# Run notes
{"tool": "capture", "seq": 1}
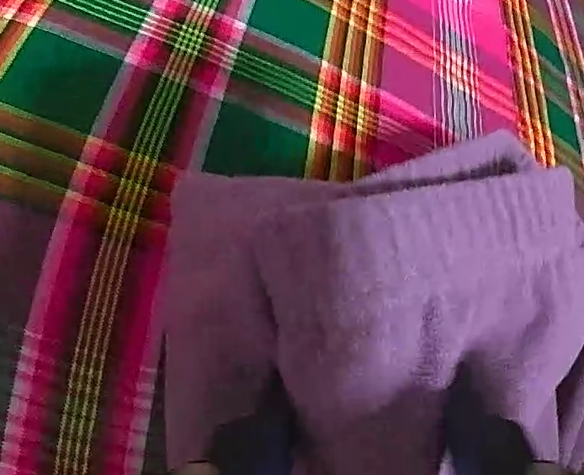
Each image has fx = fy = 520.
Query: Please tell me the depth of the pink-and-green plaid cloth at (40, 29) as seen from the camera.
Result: From where the picture was taken, the pink-and-green plaid cloth at (40, 29) is about 158 mm away.
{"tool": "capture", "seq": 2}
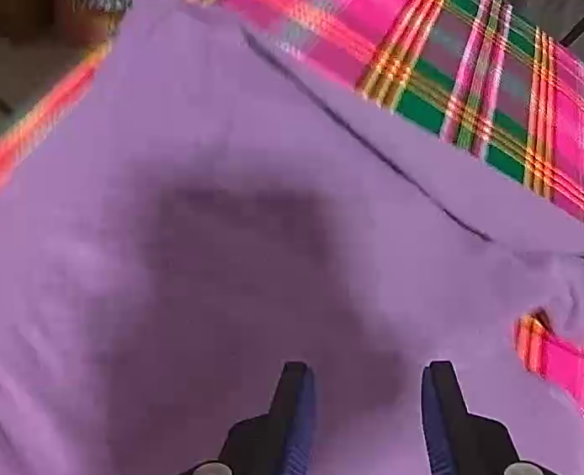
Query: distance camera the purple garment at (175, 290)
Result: Looking through the camera, the purple garment at (175, 290) is about 206 mm away.
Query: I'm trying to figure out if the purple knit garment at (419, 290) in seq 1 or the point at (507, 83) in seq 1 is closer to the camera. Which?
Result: Checking the purple knit garment at (419, 290) in seq 1 against the point at (507, 83) in seq 1, the one with less depth is the purple knit garment at (419, 290) in seq 1.
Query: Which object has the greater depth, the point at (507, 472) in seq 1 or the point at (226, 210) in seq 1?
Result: Checking the point at (507, 472) in seq 1 against the point at (226, 210) in seq 1, the farther from the camera turns out to be the point at (226, 210) in seq 1.
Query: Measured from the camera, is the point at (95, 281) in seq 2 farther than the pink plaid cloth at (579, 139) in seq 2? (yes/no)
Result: No
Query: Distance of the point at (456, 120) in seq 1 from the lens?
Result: Looking through the camera, the point at (456, 120) in seq 1 is about 247 mm away.
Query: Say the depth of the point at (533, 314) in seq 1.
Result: From where the picture was taken, the point at (533, 314) in seq 1 is about 131 mm away.
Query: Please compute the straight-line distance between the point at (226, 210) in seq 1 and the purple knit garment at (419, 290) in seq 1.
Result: distance from the point at (226, 210) in seq 1 to the purple knit garment at (419, 290) in seq 1 is roughly 55 mm
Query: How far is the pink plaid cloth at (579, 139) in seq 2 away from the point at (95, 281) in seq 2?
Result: From the pink plaid cloth at (579, 139) in seq 2 to the point at (95, 281) in seq 2 it is 430 mm.
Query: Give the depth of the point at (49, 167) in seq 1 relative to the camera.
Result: The distance between the camera and the point at (49, 167) in seq 1 comes out to 147 mm.
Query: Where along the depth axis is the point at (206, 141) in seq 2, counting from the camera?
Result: Measured from the camera, the point at (206, 141) in seq 2 is 247 mm away.
